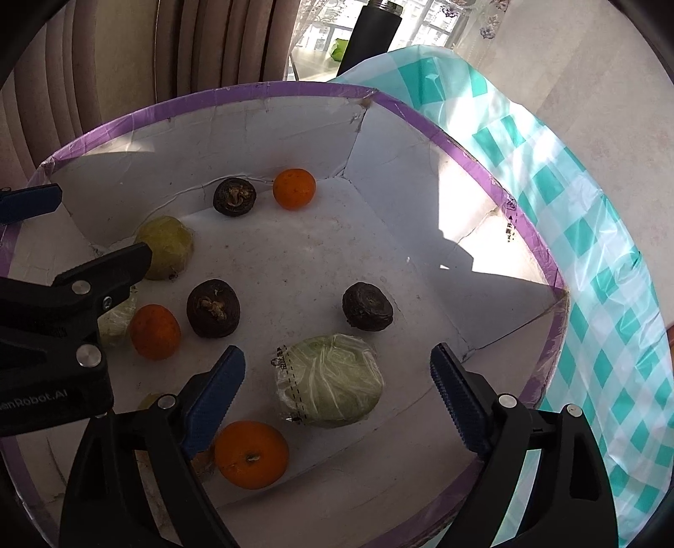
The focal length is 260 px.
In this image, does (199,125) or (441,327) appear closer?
(199,125)

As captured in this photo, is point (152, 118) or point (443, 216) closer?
point (152, 118)

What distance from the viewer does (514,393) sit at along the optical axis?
9.4cm

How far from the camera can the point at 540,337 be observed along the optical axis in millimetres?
118

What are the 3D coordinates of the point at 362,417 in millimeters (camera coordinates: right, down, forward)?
(13, 77, 131)

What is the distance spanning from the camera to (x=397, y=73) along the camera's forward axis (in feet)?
0.652

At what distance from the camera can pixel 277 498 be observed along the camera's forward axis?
116mm

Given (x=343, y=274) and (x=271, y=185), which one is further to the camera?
(x=271, y=185)

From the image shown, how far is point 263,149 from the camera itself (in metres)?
0.206

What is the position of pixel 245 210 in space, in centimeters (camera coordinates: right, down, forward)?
(-8.4, -6.2, 21.7)

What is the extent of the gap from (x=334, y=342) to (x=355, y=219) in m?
0.141

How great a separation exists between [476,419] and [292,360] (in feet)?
0.354

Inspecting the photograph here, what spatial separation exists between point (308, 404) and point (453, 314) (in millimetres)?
157

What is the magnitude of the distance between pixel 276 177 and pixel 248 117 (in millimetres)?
77

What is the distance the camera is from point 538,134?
0.313m

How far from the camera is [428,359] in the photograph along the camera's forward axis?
0.200 meters

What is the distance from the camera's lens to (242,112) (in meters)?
0.165

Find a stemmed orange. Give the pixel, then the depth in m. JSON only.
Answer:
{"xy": [252, 454], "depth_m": 0.108}
